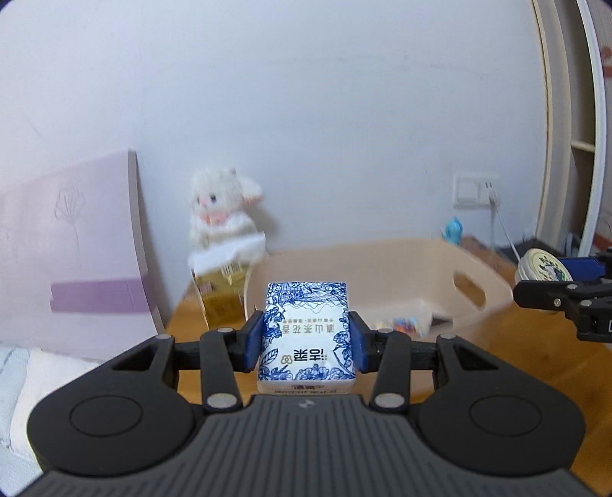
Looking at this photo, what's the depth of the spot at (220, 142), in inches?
roughly 22.8in
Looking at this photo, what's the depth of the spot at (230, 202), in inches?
roughly 20.9in
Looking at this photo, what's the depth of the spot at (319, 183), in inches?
roughly 25.1in
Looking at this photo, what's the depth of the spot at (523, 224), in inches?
roughly 28.9in
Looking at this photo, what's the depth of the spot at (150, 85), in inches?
roughly 19.8in
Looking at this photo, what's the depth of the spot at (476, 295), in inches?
roughly 18.2in
